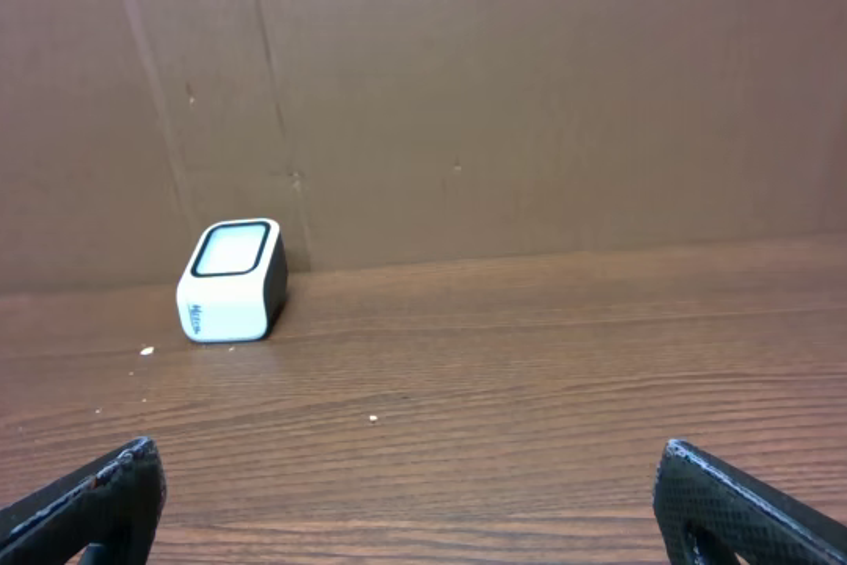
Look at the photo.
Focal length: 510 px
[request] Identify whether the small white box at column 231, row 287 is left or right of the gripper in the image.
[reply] I'm going with left.
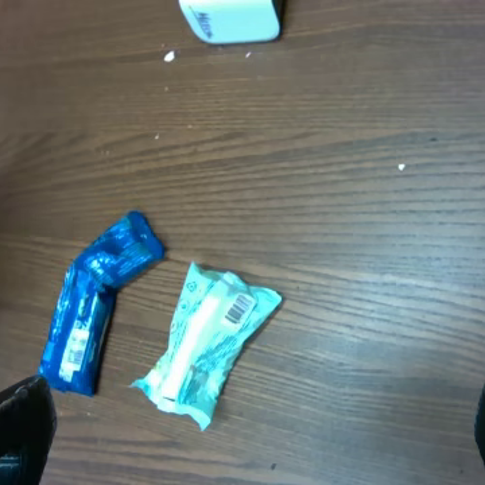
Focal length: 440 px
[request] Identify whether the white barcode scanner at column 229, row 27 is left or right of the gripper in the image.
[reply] I'm going with left.
